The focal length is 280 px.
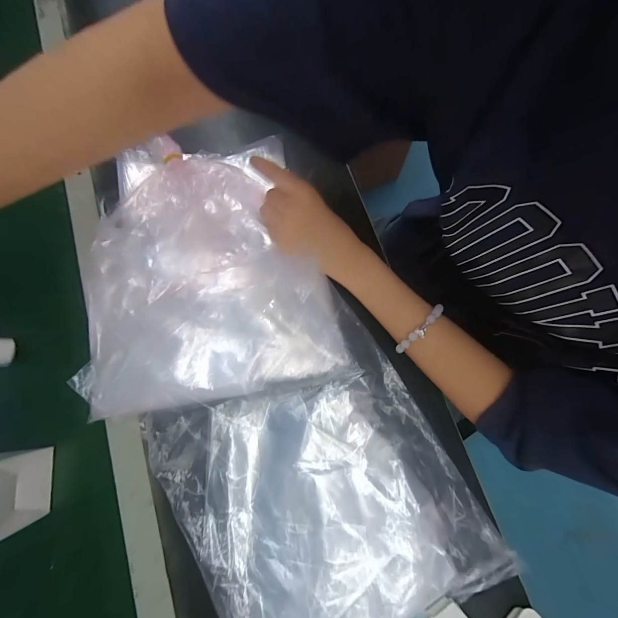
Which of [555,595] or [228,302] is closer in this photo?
[228,302]

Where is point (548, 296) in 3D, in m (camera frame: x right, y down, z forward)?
(0.190, -0.010, 0.223)

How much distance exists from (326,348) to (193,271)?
0.156 metres

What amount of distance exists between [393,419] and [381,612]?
15.4cm

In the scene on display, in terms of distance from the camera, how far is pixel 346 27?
16.1 cm

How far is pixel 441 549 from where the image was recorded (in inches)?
10.20

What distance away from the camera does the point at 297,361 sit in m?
0.287

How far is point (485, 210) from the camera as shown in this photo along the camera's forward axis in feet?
0.752

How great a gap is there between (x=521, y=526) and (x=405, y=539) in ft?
4.727

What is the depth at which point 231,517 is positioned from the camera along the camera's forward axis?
0.865ft

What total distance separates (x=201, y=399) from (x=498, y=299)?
294 mm

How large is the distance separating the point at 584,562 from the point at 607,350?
5.073 feet

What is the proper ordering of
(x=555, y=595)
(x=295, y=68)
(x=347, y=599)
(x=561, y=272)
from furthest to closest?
(x=555, y=595), (x=347, y=599), (x=561, y=272), (x=295, y=68)

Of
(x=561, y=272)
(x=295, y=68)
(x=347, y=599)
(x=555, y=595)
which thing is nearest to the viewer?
(x=295, y=68)

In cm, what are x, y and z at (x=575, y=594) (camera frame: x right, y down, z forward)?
(95.8, 102.5, 101.2)

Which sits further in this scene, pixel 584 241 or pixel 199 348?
pixel 199 348

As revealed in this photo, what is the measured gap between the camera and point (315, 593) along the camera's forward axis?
23.8 cm

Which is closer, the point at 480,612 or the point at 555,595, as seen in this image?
the point at 480,612

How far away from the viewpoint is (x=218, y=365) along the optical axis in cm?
27.2

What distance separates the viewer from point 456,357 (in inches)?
10.81

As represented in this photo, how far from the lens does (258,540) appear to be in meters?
0.260

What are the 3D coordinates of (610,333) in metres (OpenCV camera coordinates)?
(0.209, 0.017, 0.196)

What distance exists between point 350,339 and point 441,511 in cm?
18.7
